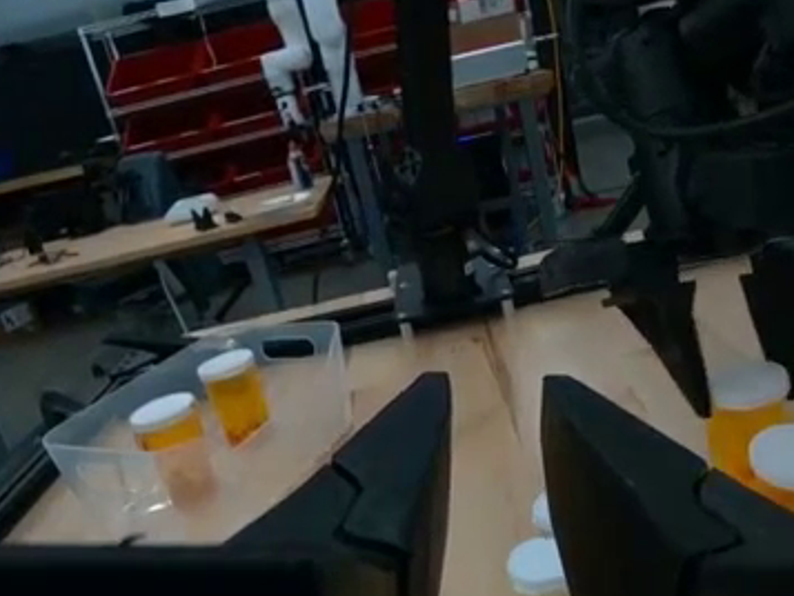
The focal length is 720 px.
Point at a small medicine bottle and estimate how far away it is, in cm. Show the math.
Pixel: (232, 381)
Edge pixels: (221, 354), (255, 431)
Span in pixels = √((255 − 221)² + (431 − 354)²) = 84 px
Actual span ≈ 6.6 cm
Distance = focal length × actual span / span in pixels = 720 × 6.6 / 84 = 56.6 cm
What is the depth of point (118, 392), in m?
0.548
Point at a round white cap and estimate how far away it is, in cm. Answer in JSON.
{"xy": [746, 385], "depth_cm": 37.5}
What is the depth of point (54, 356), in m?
3.779
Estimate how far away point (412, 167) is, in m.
0.674
